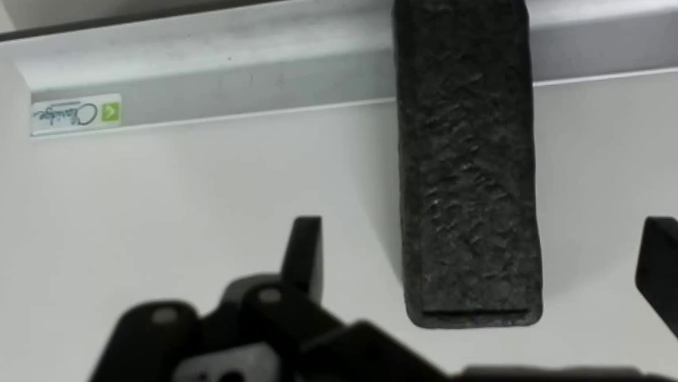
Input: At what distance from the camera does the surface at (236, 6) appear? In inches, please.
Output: 8.8
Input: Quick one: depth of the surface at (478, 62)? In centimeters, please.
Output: 21.0
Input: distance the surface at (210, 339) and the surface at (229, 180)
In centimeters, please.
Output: 17.4
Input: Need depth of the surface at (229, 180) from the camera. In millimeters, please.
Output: 282
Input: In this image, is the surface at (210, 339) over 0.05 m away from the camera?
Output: yes
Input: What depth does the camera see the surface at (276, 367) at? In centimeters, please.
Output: 11.5
